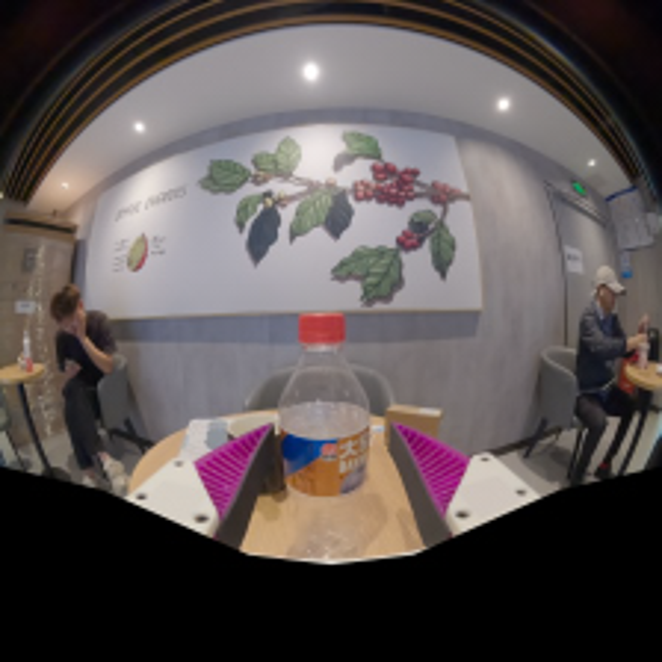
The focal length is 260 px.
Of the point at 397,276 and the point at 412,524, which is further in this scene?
the point at 397,276

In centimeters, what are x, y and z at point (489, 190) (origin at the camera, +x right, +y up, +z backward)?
(103.1, 91.1, -126.3)

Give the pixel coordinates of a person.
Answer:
(66, 362)

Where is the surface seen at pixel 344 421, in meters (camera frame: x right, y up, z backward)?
(0.008, -0.054, -0.146)

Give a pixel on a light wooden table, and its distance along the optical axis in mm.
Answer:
[261, 533], 219 mm

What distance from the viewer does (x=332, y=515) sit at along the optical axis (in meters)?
0.149

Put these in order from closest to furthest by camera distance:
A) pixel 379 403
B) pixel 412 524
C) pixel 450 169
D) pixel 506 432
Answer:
1. pixel 412 524
2. pixel 379 403
3. pixel 450 169
4. pixel 506 432

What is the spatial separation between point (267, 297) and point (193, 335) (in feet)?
1.732

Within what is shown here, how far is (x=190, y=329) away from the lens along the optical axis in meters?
1.388

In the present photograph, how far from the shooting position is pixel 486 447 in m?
1.384

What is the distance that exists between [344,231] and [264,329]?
2.210 feet

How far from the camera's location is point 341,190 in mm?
1285

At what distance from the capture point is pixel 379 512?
10.23 inches

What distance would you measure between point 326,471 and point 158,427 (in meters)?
1.909

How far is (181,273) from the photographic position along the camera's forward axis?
134.9 cm

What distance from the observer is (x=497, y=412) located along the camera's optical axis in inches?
53.83

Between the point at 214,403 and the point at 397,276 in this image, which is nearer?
the point at 397,276

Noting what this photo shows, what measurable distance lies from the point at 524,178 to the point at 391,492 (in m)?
2.137

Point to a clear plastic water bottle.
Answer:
[326,415]

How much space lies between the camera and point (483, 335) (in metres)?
1.334

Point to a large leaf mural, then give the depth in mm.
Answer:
(311, 214), 1299 mm
